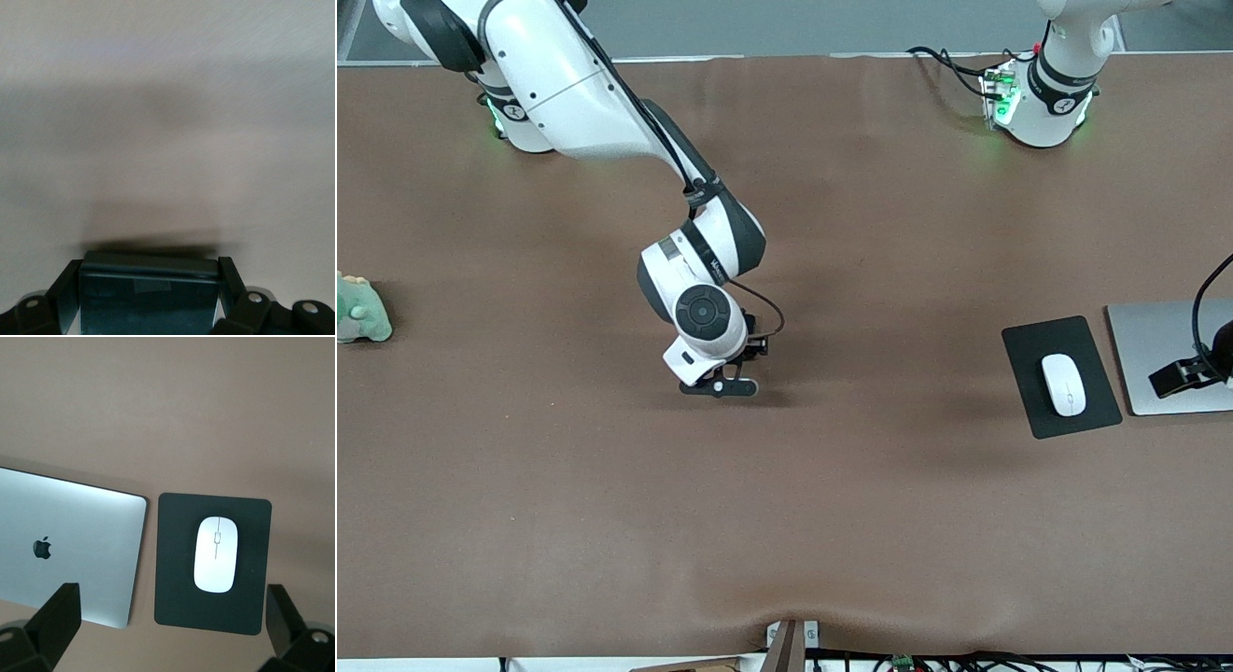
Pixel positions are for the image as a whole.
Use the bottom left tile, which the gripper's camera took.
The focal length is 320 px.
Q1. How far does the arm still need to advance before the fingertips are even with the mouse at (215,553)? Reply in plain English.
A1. To be level with the mouse at (215,553), the gripper must still advance 11.1 inches.

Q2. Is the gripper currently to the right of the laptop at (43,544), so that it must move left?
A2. yes

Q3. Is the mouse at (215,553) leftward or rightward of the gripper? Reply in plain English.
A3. In this image, the mouse at (215,553) sits on the gripper's right.

